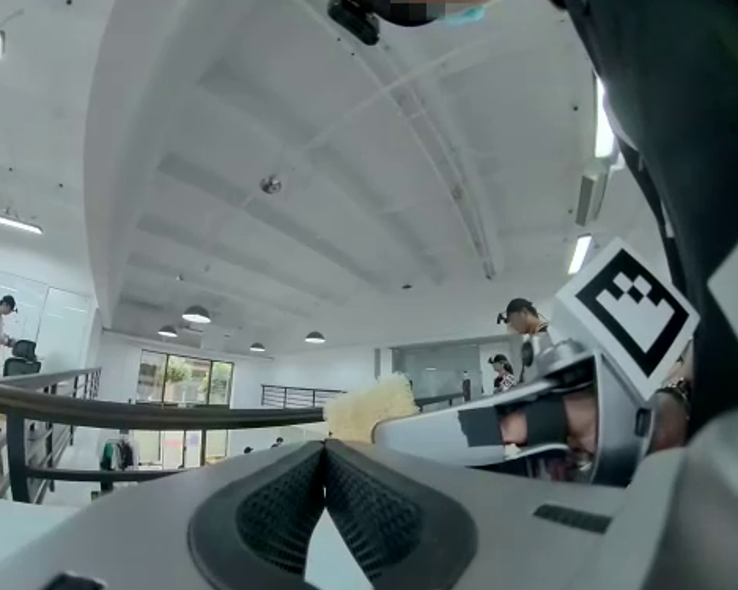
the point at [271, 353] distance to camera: 6.0 meters.
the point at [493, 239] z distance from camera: 4.0 meters.
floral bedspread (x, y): No floral bedspread visible.
